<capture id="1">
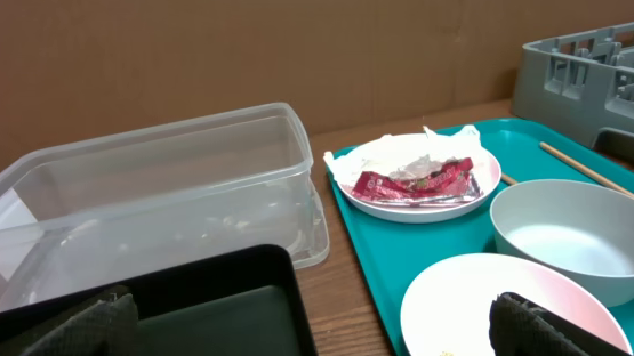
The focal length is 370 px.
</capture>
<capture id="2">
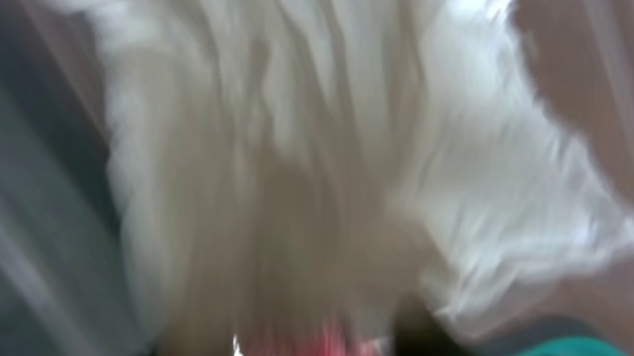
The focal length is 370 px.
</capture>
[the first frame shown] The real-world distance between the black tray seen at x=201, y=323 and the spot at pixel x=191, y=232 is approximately 7.7 cm.
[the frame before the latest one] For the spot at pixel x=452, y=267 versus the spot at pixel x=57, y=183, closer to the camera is the spot at pixel x=452, y=267.
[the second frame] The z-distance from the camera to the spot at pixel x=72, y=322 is 21.7 cm.
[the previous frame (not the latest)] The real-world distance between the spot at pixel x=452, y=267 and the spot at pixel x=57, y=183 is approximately 44.1 cm.
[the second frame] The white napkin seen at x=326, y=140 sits 20.6 cm from the camera.
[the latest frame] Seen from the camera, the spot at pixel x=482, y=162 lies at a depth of 22.6 cm.
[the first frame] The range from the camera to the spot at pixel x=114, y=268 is 31.8 cm.
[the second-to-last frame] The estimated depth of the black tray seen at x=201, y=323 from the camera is 31.0 cm.
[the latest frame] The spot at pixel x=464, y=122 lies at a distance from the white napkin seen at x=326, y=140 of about 8.5 cm.
